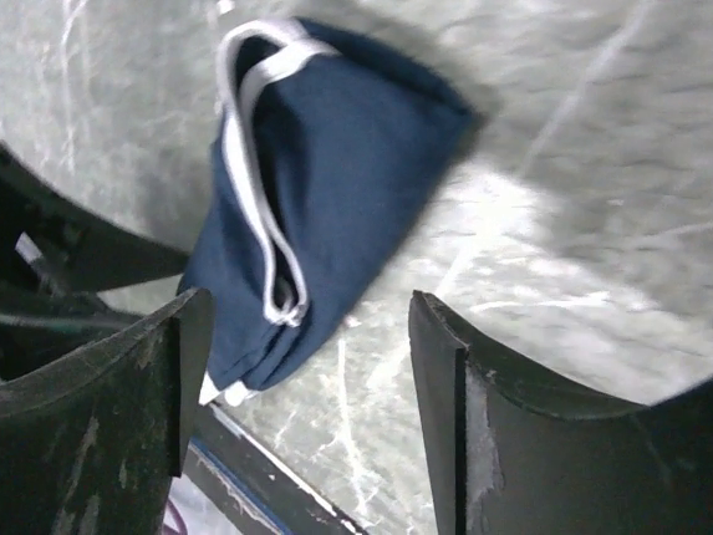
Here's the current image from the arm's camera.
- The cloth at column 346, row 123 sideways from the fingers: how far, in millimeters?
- Right by 10 millimeters.
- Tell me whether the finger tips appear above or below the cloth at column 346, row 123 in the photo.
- Below.
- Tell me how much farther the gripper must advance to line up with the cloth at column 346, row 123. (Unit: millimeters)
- 62 millimeters.
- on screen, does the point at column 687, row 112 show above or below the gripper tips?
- Above.
